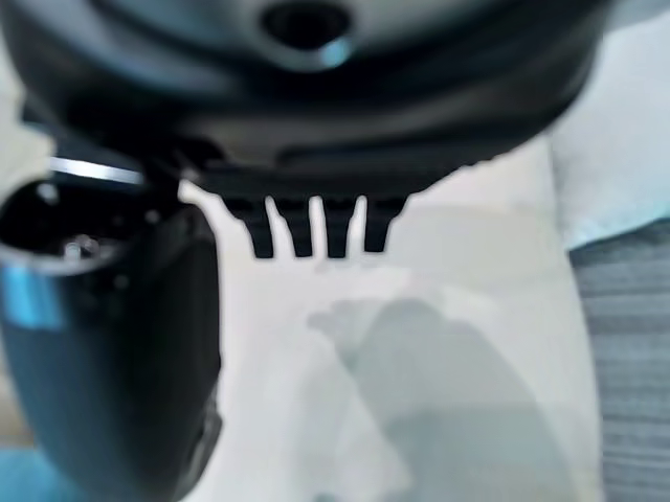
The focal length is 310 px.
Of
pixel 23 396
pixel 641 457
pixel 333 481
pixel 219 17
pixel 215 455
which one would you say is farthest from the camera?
pixel 641 457

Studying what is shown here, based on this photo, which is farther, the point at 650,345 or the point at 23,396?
the point at 650,345

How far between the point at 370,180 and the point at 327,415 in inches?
7.33

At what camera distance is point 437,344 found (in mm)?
210

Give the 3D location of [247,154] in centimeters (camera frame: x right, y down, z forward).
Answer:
(-1.7, -2.0, 6.0)

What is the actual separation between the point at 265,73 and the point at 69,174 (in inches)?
1.88

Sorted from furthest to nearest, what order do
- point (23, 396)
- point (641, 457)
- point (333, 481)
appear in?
point (641, 457), point (333, 481), point (23, 396)

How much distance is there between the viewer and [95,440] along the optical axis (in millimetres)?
65

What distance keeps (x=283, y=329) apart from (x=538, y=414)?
0.18 meters

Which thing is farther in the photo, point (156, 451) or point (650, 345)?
point (650, 345)

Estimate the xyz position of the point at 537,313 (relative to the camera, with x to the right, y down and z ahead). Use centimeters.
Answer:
(13.1, 3.4, 20.3)

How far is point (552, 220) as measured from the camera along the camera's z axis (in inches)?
9.30

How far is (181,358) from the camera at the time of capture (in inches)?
2.90

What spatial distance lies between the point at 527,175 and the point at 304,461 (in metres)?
0.27

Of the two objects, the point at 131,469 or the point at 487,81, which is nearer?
the point at 487,81

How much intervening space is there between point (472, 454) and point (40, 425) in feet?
0.64

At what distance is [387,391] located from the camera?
207 mm

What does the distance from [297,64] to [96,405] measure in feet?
0.23

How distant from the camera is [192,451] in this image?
0.09 meters

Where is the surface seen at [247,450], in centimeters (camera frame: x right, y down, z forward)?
(-6.1, 13.3, 22.2)

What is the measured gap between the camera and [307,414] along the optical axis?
21.8cm

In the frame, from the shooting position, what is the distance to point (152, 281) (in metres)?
0.06

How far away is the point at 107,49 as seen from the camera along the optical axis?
0.139ft
